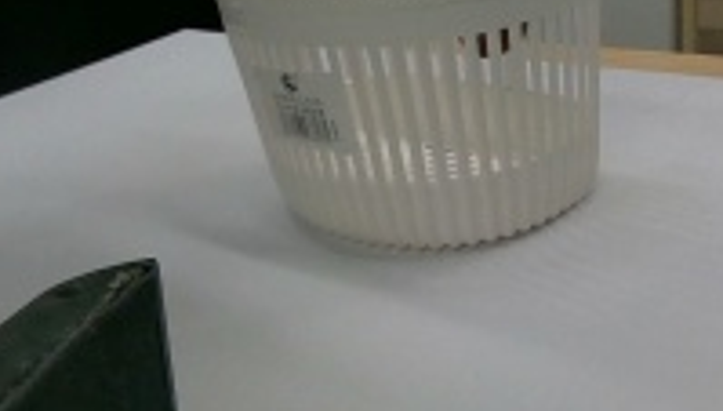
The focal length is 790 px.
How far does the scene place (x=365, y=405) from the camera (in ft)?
0.76

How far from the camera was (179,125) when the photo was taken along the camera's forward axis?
0.49 meters

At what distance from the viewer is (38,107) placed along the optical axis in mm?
582

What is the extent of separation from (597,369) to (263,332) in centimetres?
11.5

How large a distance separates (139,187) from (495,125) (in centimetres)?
21.1

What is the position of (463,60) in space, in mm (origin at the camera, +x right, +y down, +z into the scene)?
(34, -48, 263)

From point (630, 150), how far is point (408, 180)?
0.12 metres

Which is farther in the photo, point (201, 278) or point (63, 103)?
point (63, 103)

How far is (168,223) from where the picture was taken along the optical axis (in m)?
0.37

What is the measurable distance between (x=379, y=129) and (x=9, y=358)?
21.2 cm

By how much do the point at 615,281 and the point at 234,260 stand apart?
15.2 centimetres

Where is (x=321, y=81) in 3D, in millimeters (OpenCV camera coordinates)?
(-13, -42, 278)

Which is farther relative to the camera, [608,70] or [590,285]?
[608,70]

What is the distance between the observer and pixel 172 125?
498 millimetres

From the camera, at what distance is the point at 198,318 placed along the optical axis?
293 mm

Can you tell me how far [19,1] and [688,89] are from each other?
88.7 cm

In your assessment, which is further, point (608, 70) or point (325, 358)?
point (608, 70)

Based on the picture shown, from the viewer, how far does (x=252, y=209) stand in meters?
0.37

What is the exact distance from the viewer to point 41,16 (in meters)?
1.06

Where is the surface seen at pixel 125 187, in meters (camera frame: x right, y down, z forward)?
(-0.118, -0.009, 0.419)

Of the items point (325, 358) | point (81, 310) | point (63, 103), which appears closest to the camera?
point (81, 310)

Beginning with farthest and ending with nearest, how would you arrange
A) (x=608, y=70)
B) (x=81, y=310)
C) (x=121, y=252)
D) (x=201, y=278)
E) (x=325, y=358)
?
(x=608, y=70)
(x=121, y=252)
(x=201, y=278)
(x=325, y=358)
(x=81, y=310)

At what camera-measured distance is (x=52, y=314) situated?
0.264ft
